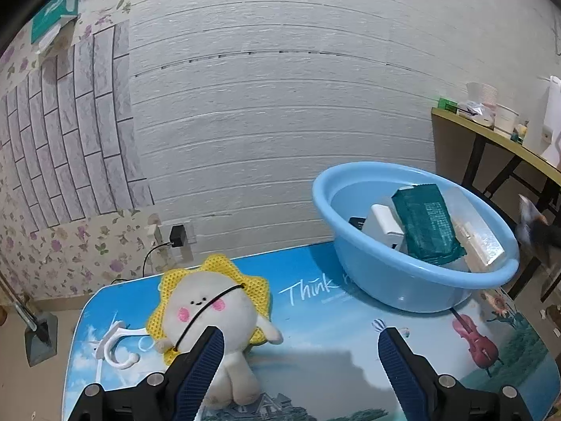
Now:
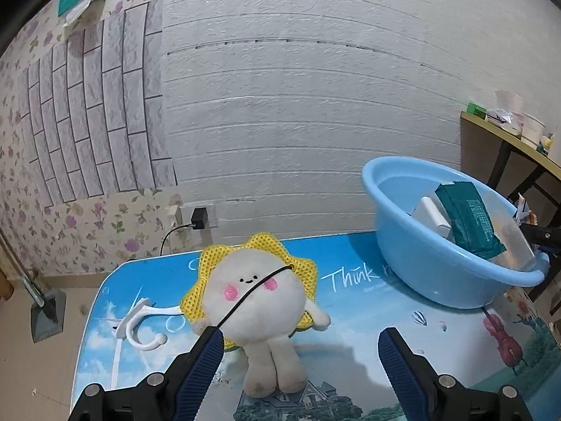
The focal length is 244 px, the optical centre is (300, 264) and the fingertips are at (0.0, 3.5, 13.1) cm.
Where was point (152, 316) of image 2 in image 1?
[126, 338]
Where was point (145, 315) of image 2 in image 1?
[120, 336]
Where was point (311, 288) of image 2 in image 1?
[263, 304]
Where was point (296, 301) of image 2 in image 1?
[245, 319]
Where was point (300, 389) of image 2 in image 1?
[254, 400]
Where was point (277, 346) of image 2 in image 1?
[231, 361]
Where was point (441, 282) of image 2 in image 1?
[400, 288]
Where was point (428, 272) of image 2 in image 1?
[383, 280]
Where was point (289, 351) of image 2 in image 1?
[243, 366]
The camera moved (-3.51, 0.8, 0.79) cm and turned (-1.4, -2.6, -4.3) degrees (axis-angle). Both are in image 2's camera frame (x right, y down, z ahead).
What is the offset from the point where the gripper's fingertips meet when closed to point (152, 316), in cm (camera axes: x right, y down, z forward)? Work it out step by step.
Match in image 1: (126, 338)
Lens distortion: too large to triangulate
Depth by eye: about 20.9 cm
Right of the camera: about -14.9 cm
Down from the camera: about 5.3 cm
Offset = (right, down, depth) - fingertips = (-14.9, 5.3, 20.9) - (0.0, 3.5, 13.1) = (-14.9, 1.8, 7.8) cm
Between the fingers? no
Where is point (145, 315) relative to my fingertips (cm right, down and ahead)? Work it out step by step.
Match in image 1: (120, 336)
Lens distortion: too large to triangulate
Depth by eye: about 20.0 cm
Right of the camera: about -15.2 cm
Down from the camera: about 5.0 cm
Offset = (right, down, depth) - fingertips = (-15.2, 5.0, 20.0) - (0.0, 3.5, 13.1) = (-15.2, 1.5, 6.9) cm
Between the fingers? no
